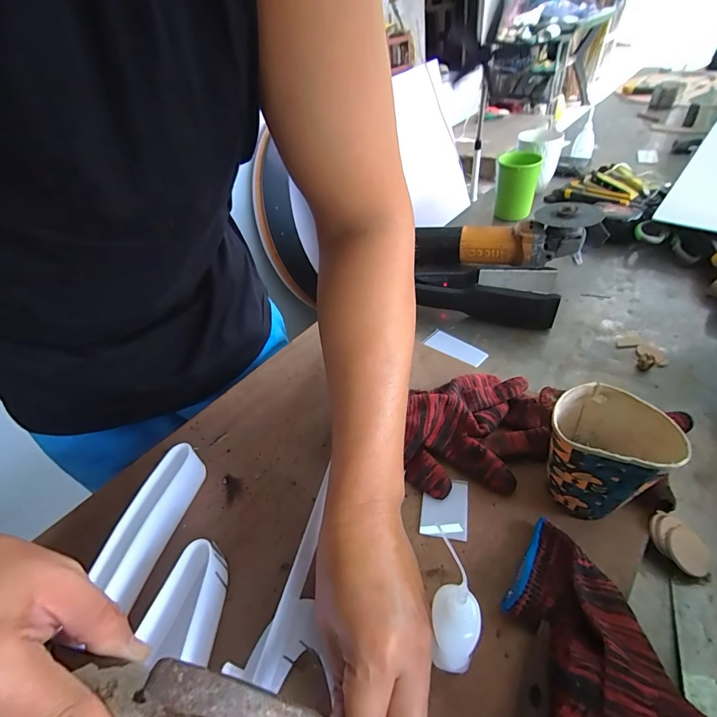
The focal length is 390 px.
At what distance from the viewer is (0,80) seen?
0.161 metres

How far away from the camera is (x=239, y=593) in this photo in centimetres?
31.1

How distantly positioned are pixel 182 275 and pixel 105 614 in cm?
26.4

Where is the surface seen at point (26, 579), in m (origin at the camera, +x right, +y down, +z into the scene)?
(-0.172, 0.115, 0.201)

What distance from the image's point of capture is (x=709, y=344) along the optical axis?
49.0cm

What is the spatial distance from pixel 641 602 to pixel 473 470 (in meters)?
0.150

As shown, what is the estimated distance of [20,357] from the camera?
0.407 meters

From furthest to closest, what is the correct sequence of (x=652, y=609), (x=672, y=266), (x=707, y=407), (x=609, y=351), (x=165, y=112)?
(x=672, y=266)
(x=609, y=351)
(x=707, y=407)
(x=652, y=609)
(x=165, y=112)

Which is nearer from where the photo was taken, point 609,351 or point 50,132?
point 50,132

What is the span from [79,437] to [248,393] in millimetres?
236

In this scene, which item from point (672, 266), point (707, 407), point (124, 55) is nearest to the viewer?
point (124, 55)

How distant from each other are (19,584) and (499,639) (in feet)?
0.957

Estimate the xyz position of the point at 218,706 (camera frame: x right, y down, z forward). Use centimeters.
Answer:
(-5.4, 13.4, 14.9)

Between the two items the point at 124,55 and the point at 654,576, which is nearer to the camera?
the point at 124,55

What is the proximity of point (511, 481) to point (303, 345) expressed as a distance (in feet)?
0.973

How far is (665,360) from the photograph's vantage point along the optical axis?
450mm

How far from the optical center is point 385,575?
23.6cm

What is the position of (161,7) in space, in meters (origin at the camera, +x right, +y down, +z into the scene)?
(-0.090, -0.159, 0.176)

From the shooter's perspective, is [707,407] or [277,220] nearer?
[707,407]

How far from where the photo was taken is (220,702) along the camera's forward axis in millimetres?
150

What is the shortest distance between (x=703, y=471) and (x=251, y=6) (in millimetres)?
498

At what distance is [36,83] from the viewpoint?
0.551 ft

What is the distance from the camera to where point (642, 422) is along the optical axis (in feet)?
0.952
